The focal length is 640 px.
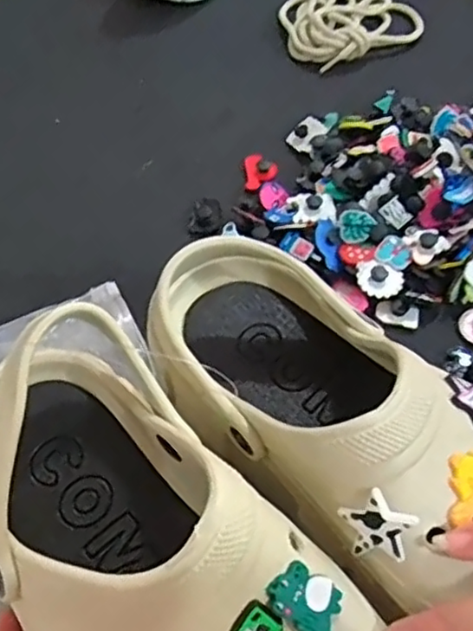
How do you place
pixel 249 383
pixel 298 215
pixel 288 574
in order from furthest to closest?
1. pixel 298 215
2. pixel 249 383
3. pixel 288 574

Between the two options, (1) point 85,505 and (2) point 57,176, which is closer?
(1) point 85,505

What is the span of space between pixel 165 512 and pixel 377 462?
0.328 feet

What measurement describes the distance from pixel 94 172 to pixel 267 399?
0.292m

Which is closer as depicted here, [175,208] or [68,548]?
[68,548]

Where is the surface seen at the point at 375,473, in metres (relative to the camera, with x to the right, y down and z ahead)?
(0.051, 0.057, 0.236)

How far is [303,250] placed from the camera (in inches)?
16.97

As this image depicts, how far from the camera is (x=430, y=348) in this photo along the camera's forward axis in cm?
39.7

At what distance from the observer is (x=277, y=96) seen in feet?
1.818

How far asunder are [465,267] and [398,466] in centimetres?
20.1

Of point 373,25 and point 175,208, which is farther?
point 373,25

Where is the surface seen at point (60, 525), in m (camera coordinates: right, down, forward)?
(-0.076, 0.091, 0.275)

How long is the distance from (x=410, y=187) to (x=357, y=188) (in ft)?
0.115

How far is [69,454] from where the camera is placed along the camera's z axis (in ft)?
0.953

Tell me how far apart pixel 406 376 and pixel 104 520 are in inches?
5.61

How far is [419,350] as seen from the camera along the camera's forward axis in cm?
39.9

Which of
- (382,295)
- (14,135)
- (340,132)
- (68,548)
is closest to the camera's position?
(68,548)

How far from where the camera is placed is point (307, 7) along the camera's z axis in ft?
2.003

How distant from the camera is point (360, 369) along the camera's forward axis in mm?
324

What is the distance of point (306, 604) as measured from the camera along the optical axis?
23.0cm

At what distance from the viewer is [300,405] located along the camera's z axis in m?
0.315

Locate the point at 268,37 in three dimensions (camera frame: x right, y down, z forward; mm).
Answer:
(31, -270, 614)

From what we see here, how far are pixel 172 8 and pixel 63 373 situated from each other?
494mm
